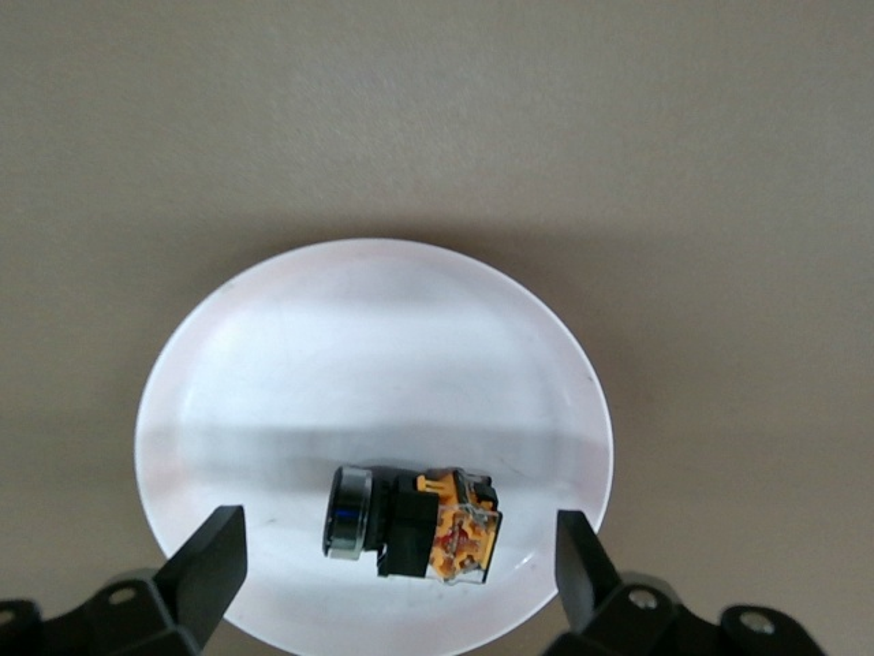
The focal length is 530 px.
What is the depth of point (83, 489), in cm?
22.6
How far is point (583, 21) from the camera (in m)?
0.187
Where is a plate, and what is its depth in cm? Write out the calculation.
Pixel: (353, 351)
Opposite edges: (135, 447), (612, 447)
Size in the image = 612 - 135 = 477 px
Real size: about 18.3 cm
Depth = focal length * real size / size in the image = 530 * 18.3 / 477 = 20.3 cm
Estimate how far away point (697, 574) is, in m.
0.246
